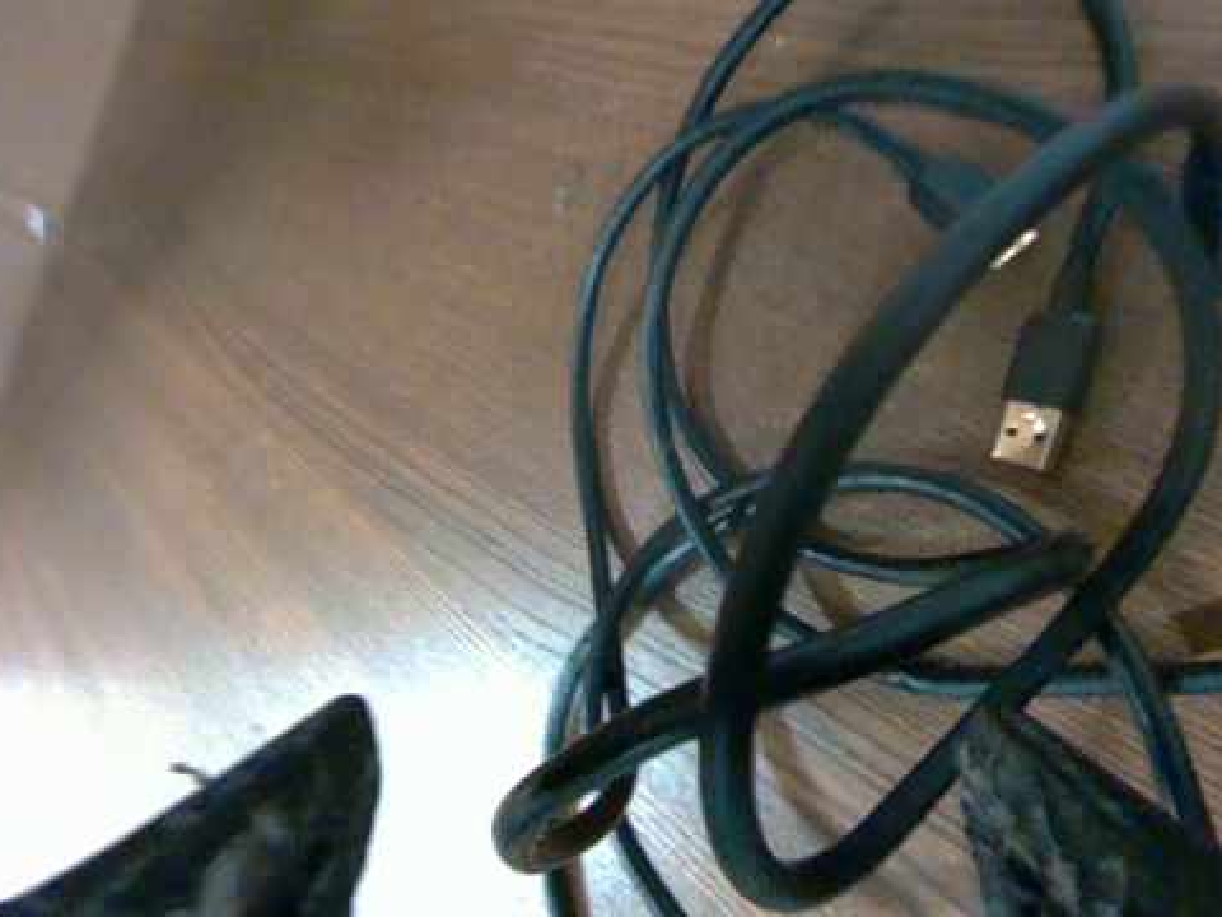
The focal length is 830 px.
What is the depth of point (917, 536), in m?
0.18
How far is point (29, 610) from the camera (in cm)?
52.9
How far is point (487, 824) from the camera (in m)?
0.25
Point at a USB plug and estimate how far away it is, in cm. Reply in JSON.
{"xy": [1050, 370], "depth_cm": 16.7}
